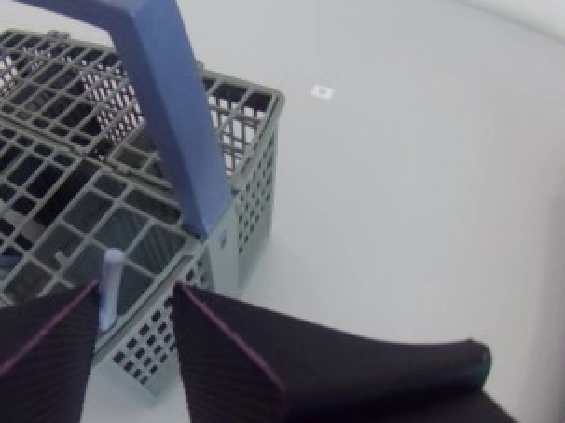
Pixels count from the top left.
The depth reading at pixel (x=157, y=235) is fifteen centimetres.
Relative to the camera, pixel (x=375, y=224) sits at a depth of thirty centimetres.
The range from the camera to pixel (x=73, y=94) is nineteen centimetres.
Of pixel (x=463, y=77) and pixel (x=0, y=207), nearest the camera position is pixel (x=0, y=207).
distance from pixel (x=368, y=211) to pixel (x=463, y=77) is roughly twenty-one centimetres
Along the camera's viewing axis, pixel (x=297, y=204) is thirty-one centimetres out.
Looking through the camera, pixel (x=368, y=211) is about thirty centimetres away.
